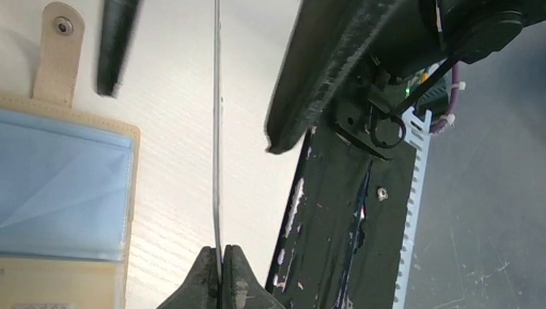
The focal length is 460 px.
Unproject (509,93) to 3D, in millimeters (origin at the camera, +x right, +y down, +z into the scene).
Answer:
(266, -68, 560)

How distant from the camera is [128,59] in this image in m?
0.28

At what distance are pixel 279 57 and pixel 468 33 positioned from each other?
5.08 inches

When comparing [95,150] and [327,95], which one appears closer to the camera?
[327,95]

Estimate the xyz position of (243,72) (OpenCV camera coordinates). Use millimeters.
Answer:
(-22, -58, 335)

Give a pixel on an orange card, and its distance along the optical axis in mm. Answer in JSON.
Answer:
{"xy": [21, 300], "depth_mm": 207}

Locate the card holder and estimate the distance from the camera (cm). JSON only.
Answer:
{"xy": [24, 184], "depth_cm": 22.0}

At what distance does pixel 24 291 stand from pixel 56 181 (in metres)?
0.06

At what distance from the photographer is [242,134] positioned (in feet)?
1.05

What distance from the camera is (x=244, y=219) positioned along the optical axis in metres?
0.30

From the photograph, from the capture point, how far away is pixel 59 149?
0.770ft

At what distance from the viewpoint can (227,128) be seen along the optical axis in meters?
0.31

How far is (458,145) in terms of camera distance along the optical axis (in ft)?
1.56

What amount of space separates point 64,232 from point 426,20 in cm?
29.3

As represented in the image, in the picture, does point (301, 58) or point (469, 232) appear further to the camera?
point (469, 232)

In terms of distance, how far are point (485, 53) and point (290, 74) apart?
268mm

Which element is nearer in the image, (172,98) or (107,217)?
(107,217)

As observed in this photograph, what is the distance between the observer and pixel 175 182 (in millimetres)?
281

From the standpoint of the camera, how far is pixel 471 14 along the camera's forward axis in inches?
12.71
